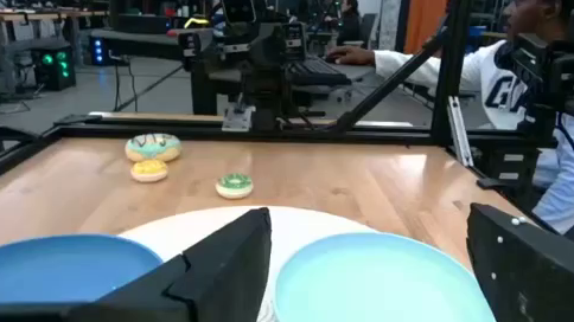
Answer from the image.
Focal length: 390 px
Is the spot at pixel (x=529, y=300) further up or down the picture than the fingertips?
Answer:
The spot at pixel (x=529, y=300) is further down in the picture.
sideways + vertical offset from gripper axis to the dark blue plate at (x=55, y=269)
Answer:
Go 25.4 cm left and 16.0 cm down.
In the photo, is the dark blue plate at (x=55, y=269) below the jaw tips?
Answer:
Yes.
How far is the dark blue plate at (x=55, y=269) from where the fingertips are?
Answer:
Distance is 35.0 cm.
